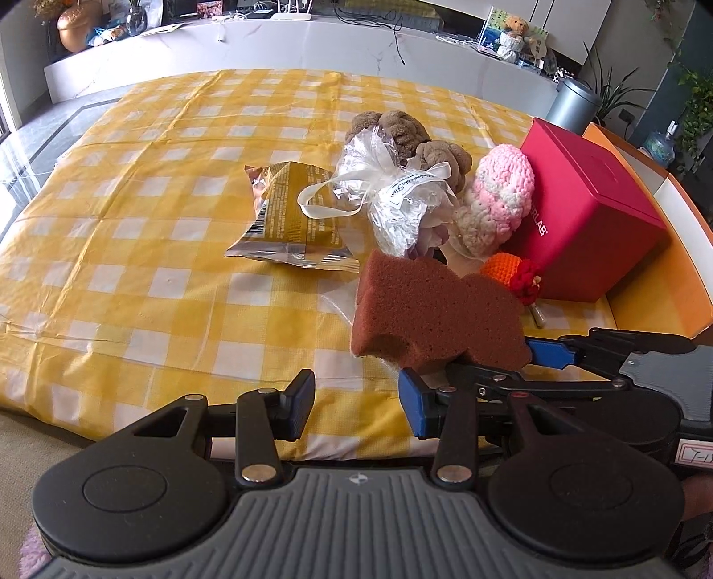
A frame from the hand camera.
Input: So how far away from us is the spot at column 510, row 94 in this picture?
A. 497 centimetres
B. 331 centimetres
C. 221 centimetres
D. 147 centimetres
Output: D
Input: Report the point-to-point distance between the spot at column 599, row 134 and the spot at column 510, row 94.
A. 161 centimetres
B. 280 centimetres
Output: A
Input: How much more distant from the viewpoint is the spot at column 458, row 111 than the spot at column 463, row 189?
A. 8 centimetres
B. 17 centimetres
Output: B
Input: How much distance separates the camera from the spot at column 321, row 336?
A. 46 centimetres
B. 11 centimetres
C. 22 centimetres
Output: C
